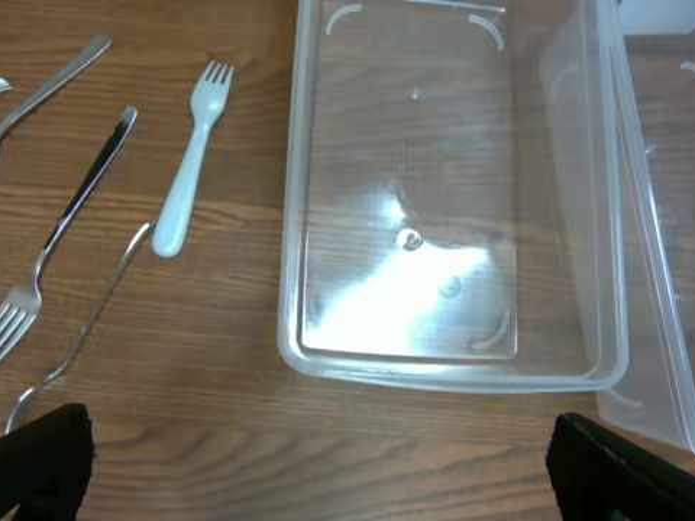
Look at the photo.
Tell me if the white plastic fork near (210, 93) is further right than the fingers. no
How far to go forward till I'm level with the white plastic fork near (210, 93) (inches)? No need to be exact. Around 12 inches forward.
